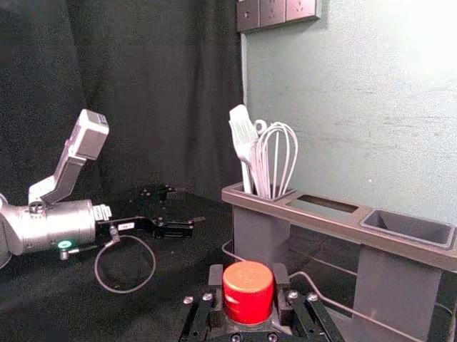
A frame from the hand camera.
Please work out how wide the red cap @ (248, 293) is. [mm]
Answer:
Looks like 26 mm.
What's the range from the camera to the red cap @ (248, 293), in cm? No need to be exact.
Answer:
Depth: 14 cm.
